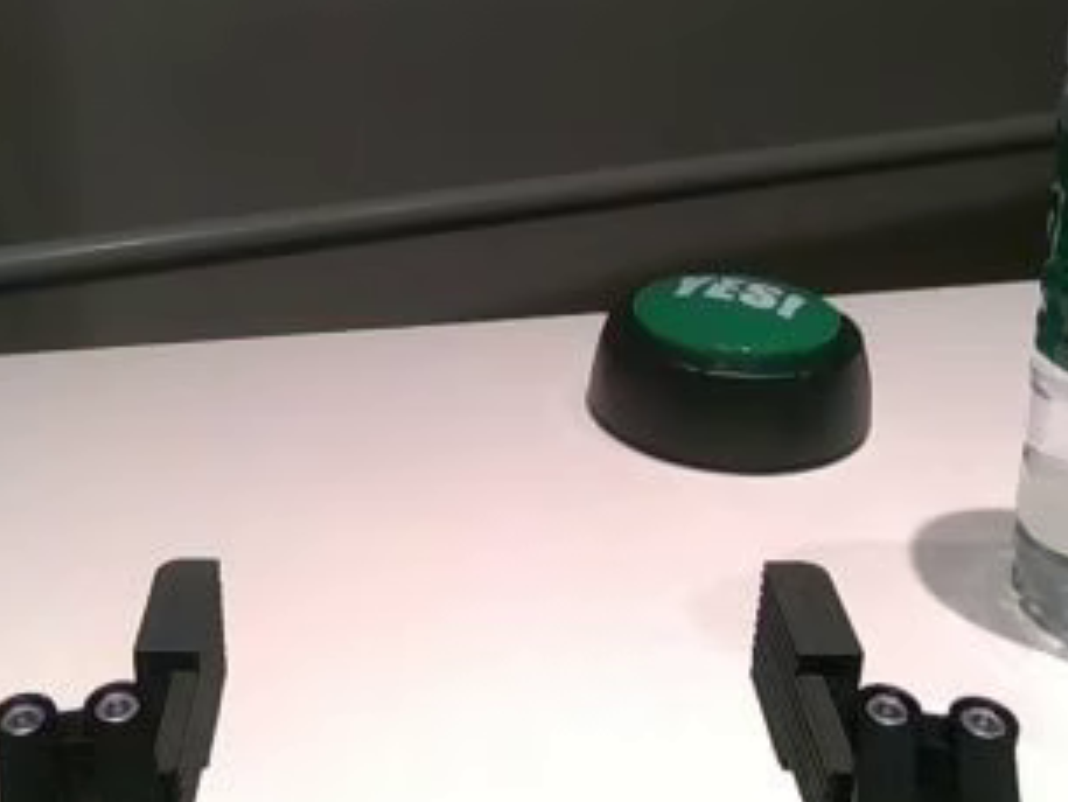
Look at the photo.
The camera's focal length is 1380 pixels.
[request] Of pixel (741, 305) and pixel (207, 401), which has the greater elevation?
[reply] pixel (741, 305)
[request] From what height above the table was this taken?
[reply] 7.7 inches
